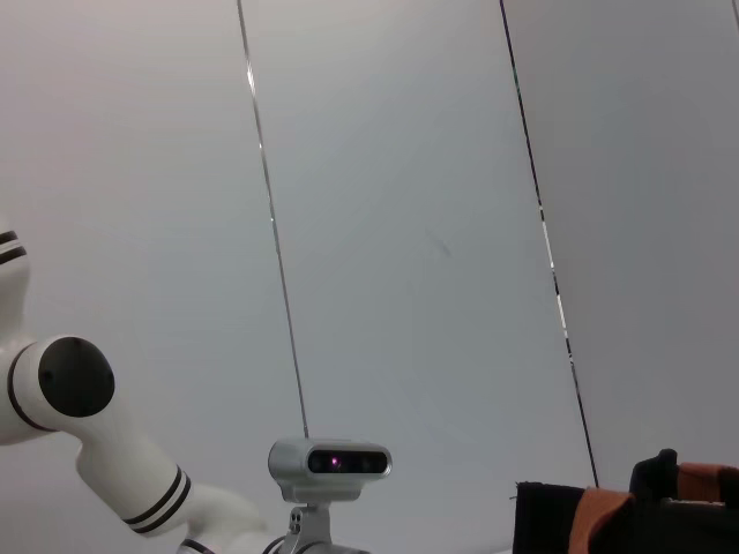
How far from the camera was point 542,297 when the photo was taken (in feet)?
3.30

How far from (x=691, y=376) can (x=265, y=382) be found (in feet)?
1.70

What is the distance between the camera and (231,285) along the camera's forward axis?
35.59 inches

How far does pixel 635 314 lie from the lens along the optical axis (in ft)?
2.90

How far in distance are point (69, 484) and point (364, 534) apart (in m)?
0.37

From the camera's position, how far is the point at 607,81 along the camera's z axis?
0.87 metres

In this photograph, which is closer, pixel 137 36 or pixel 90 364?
pixel 90 364

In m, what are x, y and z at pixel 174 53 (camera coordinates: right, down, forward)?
(-0.263, -0.293, 0.917)

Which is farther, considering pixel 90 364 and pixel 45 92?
pixel 45 92

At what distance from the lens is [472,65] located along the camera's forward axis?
3.296 feet

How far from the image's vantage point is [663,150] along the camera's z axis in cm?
81.1

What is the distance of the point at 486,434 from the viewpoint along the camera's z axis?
38.47 inches

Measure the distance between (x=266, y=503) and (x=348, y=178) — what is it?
1.442ft

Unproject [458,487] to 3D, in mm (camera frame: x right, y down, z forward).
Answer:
(112, 287, 963)

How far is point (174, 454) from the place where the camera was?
2.852 feet

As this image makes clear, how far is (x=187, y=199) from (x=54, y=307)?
20.6 centimetres

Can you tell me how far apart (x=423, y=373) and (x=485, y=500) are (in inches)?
7.73

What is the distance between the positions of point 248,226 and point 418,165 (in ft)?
0.82

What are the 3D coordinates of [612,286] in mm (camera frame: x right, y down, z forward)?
(304, 11, 910)

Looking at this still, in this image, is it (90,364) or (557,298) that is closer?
(90,364)

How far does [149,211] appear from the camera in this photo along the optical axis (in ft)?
2.91
